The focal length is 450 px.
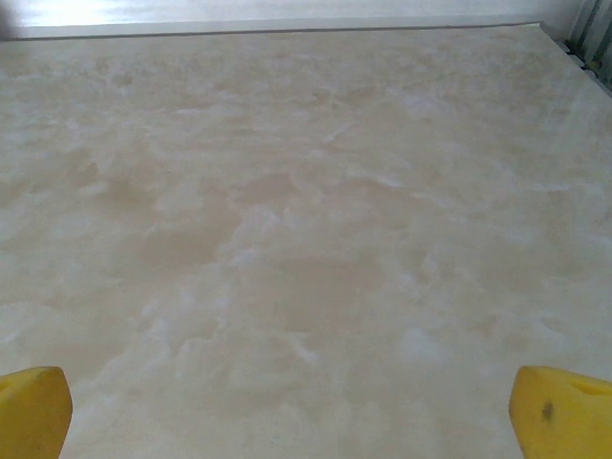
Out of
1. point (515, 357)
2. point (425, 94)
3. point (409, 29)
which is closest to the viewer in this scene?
point (515, 357)

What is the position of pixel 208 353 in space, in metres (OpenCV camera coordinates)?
(-0.042, 0.053, 0.192)

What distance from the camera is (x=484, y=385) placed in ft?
0.605

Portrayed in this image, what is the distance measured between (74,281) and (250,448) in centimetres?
11.9

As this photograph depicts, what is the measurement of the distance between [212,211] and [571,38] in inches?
16.06

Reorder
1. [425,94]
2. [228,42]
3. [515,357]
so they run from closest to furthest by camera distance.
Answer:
[515,357] < [425,94] < [228,42]

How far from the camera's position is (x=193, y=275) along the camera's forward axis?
8.67 inches

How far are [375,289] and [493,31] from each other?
32.6 cm

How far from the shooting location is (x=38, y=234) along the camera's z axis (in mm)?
237

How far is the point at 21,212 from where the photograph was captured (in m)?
0.248

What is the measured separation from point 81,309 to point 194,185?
96 millimetres

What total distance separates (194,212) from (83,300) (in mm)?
73

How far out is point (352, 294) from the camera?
214mm

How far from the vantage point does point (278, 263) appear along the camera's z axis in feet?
0.742

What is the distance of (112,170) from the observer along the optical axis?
27.4 centimetres

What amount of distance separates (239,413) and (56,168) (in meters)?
0.199

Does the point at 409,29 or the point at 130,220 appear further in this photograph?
the point at 409,29

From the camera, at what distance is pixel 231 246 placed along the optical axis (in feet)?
0.766

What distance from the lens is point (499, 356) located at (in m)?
0.193

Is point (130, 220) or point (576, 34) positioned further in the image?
point (576, 34)

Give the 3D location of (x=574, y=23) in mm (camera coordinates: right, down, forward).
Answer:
(261, -200, 437)

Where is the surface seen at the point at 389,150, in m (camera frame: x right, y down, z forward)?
(0.054, -0.051, 0.292)

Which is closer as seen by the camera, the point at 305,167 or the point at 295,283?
the point at 295,283
